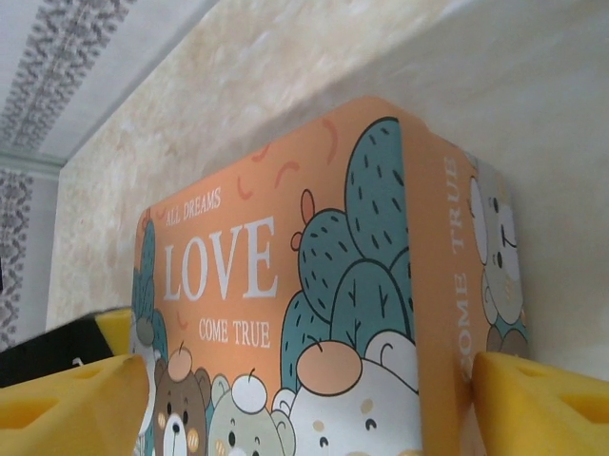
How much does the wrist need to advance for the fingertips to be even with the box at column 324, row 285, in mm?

~11 mm.

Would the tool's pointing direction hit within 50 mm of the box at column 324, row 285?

Yes.

